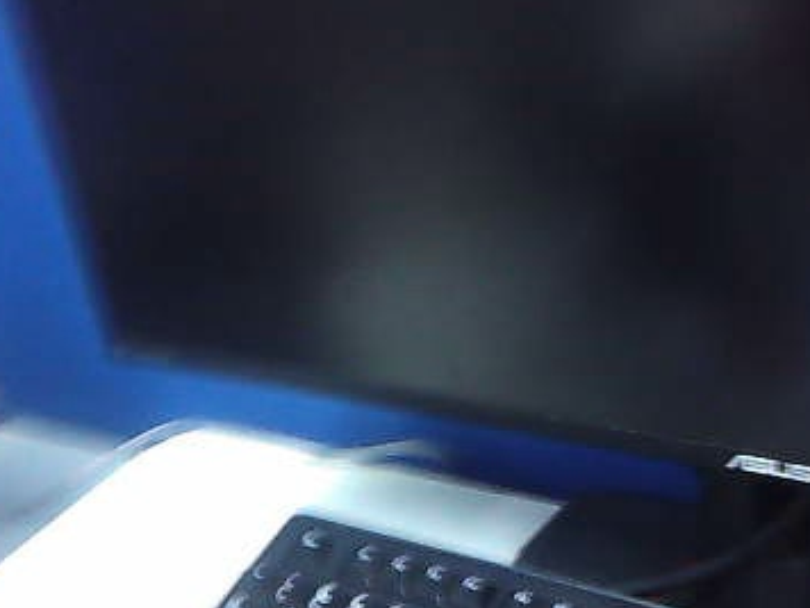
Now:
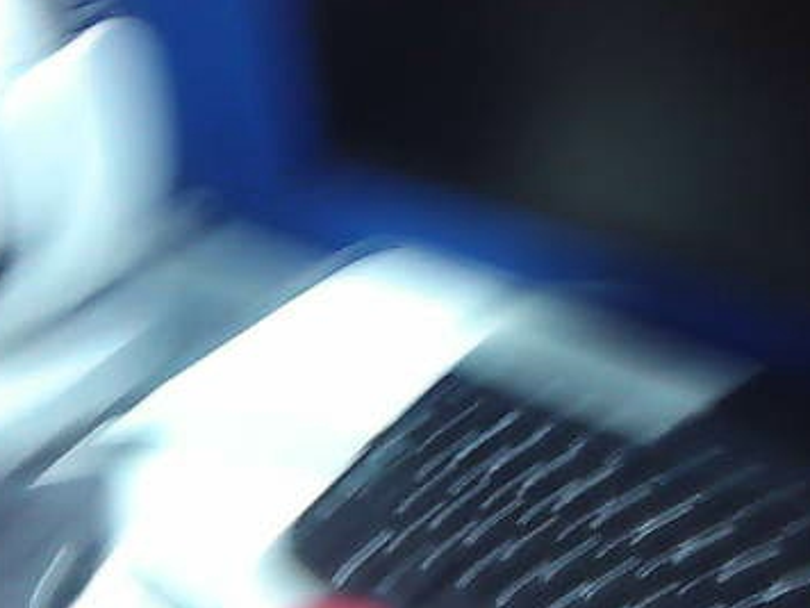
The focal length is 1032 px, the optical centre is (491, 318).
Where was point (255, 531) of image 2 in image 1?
out of view
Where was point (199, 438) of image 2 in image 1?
out of view
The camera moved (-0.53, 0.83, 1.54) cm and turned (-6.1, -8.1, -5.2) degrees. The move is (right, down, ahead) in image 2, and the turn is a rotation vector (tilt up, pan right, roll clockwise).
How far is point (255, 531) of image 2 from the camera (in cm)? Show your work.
In image 1: out of view, so can't triangulate
Depth by eye ≈ 46.2 cm
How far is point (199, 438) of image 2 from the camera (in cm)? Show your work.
In image 1: out of view, so can't triangulate
Depth by eye ≈ 51.7 cm
